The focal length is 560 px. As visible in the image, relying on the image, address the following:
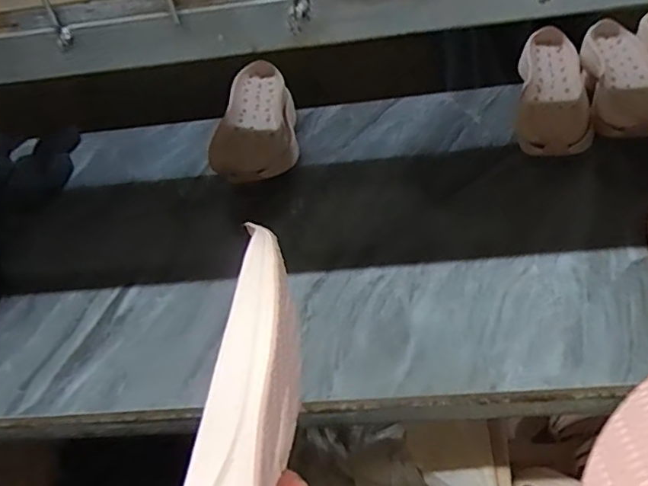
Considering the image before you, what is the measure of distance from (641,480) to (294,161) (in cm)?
71.8

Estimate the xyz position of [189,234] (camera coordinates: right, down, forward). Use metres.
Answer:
(-0.220, -0.014, 0.934)

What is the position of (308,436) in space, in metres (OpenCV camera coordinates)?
(-0.036, 0.450, 1.306)

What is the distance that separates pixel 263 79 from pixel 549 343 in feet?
2.27

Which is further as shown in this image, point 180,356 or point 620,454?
point 180,356

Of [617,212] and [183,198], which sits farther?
[183,198]

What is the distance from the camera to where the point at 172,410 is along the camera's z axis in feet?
1.91

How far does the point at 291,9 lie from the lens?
30.4cm

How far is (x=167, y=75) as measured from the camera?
1046mm

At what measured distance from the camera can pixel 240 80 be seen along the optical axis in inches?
40.37

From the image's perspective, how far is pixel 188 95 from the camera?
1093mm

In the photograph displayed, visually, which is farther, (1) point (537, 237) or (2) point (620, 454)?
(1) point (537, 237)

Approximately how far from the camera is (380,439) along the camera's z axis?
126.8 centimetres

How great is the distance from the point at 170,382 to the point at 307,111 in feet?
2.04

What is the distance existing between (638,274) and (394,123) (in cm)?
49.4

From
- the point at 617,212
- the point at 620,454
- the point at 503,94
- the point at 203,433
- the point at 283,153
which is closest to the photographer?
the point at 620,454

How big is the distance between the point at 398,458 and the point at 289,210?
0.64 m

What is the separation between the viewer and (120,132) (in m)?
1.17

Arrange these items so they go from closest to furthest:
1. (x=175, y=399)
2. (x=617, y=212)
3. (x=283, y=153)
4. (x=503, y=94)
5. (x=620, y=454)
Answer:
(x=620, y=454)
(x=175, y=399)
(x=617, y=212)
(x=283, y=153)
(x=503, y=94)

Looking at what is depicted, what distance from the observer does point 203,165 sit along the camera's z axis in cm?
96.6

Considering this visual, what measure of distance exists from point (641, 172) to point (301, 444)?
3.021ft

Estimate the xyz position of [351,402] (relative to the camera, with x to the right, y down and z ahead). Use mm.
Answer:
(27, 157, 548)

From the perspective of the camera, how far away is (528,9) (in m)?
0.29
